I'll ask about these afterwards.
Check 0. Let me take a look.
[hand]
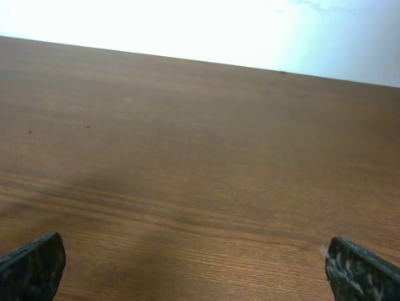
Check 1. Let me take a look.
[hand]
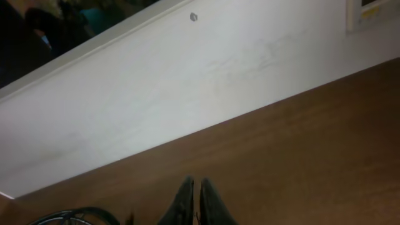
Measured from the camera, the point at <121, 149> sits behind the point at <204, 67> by 0.172 m.
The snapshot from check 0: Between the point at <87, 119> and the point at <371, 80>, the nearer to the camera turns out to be the point at <87, 119>.
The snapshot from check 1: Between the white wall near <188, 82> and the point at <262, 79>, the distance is 0.215 m.
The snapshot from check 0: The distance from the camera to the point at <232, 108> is 0.431 m.
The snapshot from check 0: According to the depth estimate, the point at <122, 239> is 0.239 m from the camera.
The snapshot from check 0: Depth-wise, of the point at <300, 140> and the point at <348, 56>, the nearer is the point at <300, 140>.
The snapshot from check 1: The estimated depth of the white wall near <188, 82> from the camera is 0.585 m.
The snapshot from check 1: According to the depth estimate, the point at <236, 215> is 0.436 m from the camera.
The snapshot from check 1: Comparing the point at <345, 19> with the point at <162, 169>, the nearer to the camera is the point at <345, 19>.
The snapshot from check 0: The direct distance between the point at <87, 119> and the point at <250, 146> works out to 0.228 m.
